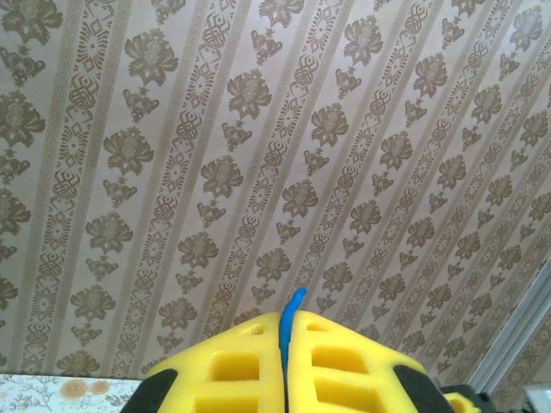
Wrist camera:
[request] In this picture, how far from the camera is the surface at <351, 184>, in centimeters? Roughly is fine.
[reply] roughly 60 centimetres
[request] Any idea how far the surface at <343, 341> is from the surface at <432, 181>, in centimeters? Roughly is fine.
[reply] roughly 65 centimetres
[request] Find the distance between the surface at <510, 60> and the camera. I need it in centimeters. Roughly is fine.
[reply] roughly 59 centimetres
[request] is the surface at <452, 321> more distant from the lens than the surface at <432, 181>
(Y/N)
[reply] Y
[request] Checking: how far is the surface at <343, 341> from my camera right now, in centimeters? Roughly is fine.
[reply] roughly 7 centimetres
